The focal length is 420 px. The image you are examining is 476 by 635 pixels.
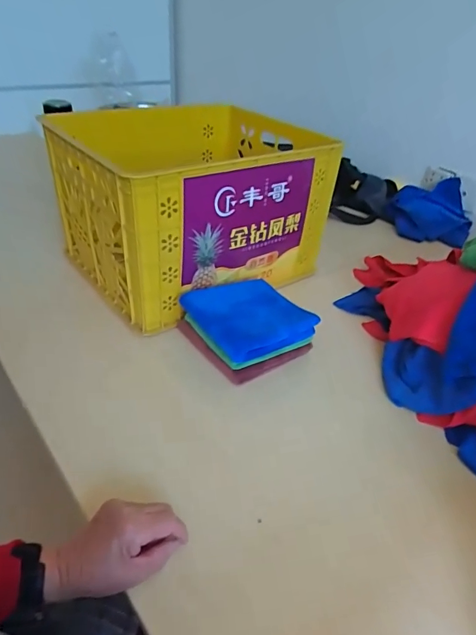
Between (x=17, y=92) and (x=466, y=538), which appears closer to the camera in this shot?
(x=466, y=538)

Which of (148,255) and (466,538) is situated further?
(148,255)

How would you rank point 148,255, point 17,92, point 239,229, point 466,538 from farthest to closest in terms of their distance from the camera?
1. point 17,92
2. point 239,229
3. point 148,255
4. point 466,538

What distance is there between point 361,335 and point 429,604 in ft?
1.524

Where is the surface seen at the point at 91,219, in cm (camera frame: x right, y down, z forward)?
(-26.8, -17.9, 77.6)

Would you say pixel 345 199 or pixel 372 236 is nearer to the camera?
pixel 372 236

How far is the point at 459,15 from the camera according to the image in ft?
3.849

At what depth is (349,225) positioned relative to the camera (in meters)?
1.323

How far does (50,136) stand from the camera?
826 mm

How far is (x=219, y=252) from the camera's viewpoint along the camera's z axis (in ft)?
2.530

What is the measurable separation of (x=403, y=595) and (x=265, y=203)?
625 mm

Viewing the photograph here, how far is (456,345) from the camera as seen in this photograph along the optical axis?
623 millimetres

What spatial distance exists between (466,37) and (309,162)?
88.1 cm

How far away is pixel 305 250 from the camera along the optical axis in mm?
946

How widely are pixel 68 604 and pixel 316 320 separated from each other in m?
0.522

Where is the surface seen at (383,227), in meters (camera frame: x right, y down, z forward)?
(0.453, -0.280, 1.314)

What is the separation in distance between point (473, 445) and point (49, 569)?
0.551m

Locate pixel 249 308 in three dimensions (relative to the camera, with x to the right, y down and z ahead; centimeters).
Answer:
(2.0, -1.5, 72.3)

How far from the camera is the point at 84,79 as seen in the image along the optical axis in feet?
7.185

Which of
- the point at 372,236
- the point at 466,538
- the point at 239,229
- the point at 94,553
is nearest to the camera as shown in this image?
the point at 94,553

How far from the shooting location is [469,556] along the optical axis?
48.4cm

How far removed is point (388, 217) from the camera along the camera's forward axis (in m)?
1.375

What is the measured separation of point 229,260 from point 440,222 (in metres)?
0.839
